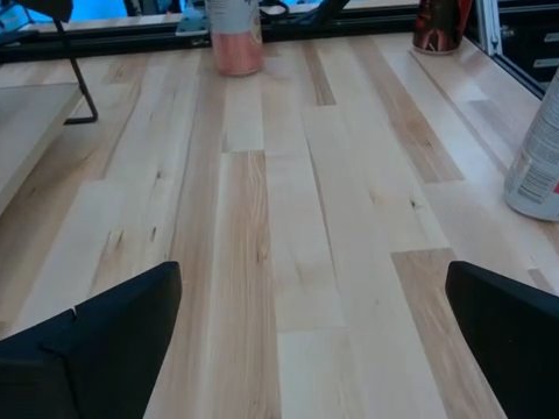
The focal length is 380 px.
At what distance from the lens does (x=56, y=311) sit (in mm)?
250

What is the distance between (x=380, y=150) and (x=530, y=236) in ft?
0.48

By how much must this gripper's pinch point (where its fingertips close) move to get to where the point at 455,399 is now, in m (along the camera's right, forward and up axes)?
(0.085, 0.092, -0.083)

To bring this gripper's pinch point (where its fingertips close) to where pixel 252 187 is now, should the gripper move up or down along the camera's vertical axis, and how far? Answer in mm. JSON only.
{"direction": "up", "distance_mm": 39}

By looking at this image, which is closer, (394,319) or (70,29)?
(394,319)

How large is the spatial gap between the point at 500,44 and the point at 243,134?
0.38 m

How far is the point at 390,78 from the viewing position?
470 mm

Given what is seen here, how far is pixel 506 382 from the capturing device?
0.08m

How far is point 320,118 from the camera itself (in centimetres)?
41.1

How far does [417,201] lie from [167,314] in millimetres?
261

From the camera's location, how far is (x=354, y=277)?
0.856 ft

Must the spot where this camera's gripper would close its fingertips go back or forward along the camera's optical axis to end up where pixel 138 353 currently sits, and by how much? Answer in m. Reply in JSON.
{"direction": "back", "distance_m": 0.028}

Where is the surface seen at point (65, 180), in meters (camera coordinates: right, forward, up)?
(-0.200, 0.350, 0.027)

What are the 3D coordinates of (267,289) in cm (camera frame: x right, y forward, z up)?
(-0.8, 25.7, -5.4)

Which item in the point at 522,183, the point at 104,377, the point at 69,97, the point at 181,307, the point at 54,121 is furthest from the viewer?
the point at 69,97

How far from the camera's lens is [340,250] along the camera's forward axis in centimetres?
27.8

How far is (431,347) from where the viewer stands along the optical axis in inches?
8.78

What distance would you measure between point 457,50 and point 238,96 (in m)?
0.32

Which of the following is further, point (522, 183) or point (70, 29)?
point (70, 29)

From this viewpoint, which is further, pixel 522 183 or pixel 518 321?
pixel 522 183

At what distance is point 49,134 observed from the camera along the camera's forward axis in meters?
0.34

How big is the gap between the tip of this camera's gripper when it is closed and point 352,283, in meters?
0.16

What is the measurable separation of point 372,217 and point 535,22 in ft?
1.70

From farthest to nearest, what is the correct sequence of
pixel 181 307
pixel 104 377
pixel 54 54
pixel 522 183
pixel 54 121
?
pixel 54 54 > pixel 54 121 > pixel 522 183 > pixel 181 307 > pixel 104 377

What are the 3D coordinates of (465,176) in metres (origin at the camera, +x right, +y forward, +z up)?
(0.164, 0.332, 0.029)

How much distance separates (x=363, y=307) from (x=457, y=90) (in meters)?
0.33

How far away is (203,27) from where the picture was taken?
22.46 inches
